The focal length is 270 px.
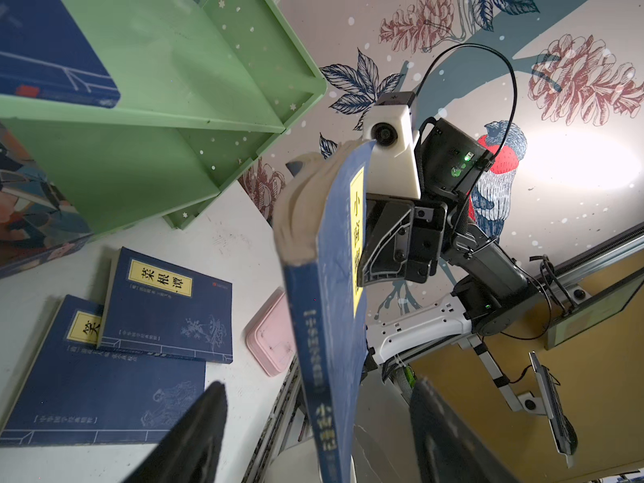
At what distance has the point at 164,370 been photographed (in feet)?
1.142

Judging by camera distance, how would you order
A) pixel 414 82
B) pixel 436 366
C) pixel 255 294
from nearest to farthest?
pixel 255 294
pixel 414 82
pixel 436 366

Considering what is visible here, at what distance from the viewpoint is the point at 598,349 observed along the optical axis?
82.4cm

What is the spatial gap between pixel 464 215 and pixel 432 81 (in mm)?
475

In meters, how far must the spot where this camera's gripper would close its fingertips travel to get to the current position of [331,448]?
0.020

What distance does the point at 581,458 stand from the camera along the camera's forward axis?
0.921m

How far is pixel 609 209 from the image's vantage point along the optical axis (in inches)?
26.61

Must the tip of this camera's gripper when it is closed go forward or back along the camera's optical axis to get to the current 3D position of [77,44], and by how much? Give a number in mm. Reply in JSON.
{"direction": "forward", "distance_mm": 22}

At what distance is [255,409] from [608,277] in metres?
0.918

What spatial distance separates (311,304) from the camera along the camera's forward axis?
69 mm

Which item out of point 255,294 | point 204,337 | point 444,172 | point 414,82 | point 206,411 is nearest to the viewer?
point 206,411

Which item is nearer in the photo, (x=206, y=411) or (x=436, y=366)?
(x=206, y=411)

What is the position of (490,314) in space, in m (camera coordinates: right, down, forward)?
(0.303, 0.122, 0.496)

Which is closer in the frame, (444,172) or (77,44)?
(77,44)

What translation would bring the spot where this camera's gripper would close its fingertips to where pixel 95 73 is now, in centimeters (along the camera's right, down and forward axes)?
(-10.0, -12.0, 2.4)

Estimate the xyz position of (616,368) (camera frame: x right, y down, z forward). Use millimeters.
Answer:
(870, 351, 825)

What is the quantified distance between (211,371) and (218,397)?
379 mm

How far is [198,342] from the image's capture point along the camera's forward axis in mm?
396

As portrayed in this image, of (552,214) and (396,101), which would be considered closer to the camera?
(396,101)

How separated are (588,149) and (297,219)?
86.8cm

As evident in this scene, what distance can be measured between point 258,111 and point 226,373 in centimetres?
37.0

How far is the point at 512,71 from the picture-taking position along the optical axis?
0.599 metres

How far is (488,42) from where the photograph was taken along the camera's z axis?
0.616 m

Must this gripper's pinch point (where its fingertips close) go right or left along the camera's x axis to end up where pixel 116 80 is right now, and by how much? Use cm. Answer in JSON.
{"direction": "left", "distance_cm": 10.9}

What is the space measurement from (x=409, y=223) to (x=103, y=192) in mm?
306

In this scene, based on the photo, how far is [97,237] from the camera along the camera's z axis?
250mm

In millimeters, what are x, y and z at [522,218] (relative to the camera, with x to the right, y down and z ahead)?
(524, -57, 718)
